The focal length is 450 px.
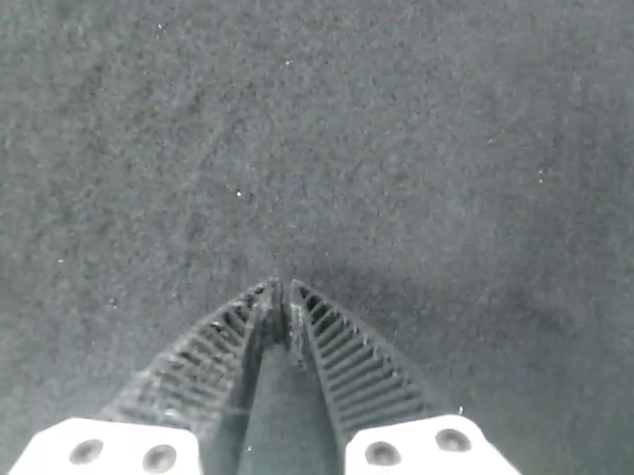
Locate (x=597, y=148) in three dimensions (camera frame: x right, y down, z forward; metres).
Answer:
(0.104, -0.030, 0.164)

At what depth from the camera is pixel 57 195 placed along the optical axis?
140 mm

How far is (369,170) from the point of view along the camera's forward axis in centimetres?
15.3

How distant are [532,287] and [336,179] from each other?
82 millimetres

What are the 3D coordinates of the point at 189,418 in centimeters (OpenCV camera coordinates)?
(-2.3, 3.4, 8.4)

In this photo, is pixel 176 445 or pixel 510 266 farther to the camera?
pixel 510 266

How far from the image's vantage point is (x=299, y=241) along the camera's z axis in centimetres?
15.0

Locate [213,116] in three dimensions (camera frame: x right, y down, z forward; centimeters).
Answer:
(-3.2, -3.7, 14.5)

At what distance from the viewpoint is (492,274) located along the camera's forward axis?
0.161 meters

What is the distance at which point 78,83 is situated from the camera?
0.142 metres

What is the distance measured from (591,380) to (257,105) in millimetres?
157

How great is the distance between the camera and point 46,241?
13.9 centimetres

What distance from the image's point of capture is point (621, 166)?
0.543ft

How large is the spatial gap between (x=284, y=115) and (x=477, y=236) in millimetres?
79

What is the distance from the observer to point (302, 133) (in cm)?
14.9

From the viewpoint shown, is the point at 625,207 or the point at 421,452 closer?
the point at 421,452

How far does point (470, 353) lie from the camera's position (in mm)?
153

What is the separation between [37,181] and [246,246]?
6.7cm

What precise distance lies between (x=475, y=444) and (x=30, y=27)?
168mm

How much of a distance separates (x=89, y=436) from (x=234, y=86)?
4.27 inches
